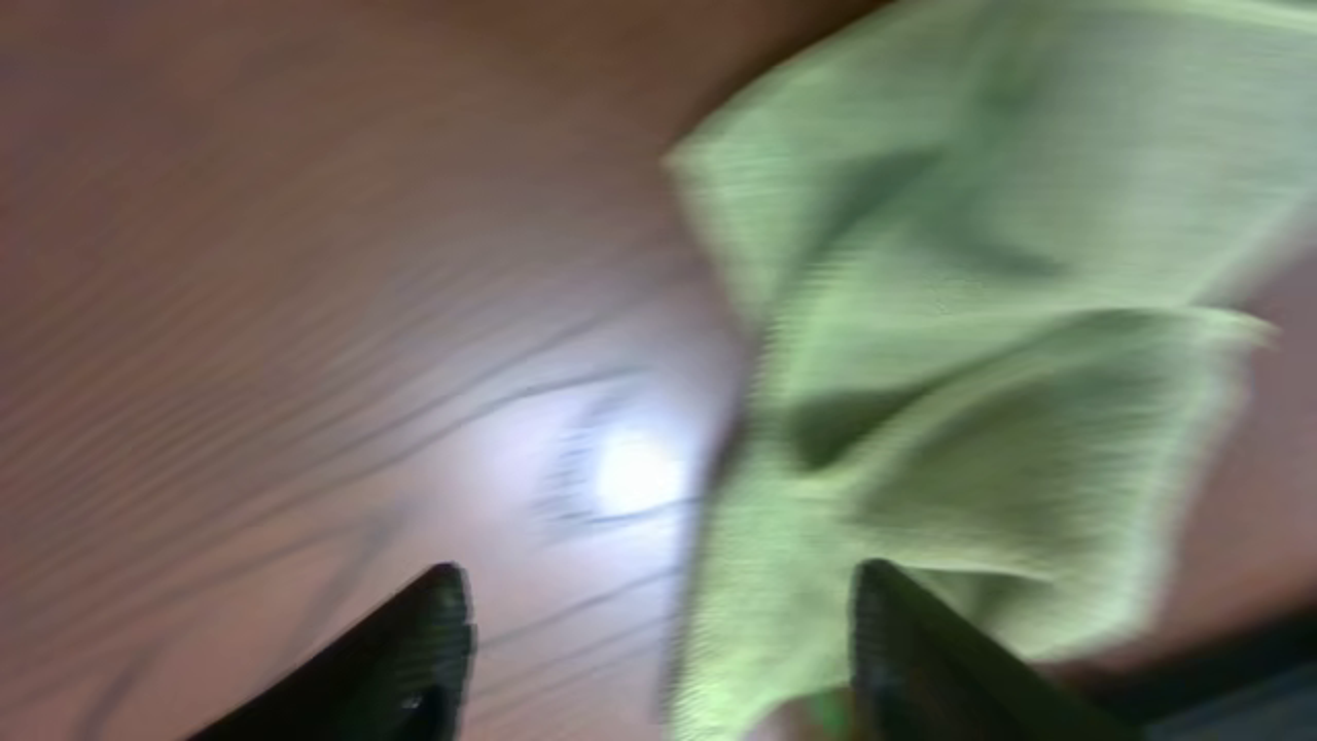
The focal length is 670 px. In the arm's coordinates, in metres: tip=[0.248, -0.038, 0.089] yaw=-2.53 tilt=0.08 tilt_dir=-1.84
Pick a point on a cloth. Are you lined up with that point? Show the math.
Cloth: pixel (988, 350)
Spot straight below the gripper: (633, 354)
Error right in the image ≈ 0.104 m
Error up in the image ≈ 0.000 m
Image right, in the arm's axes = (cos(yaw), sin(yaw)) = (cos(-2.53), sin(-2.53)) = (-0.819, -0.574)
Image up, in the arm's axes = (-sin(yaw), cos(yaw)) = (0.574, -0.819)
Move = error right × image right + error up × image up = 0.104 × (-0.819, -0.574) + 0.000 × (0.574, -0.819) = (-0.085, -0.060) m
Goal = tip + move = (0.248, -0.038) + (-0.085, -0.060) = (0.163, -0.098) m
Distance to move = √((-0.085)² + (-0.060)²) = 0.104 m
Lined up (within 0.02 m)? 0.104 ≥ 0.02, so no
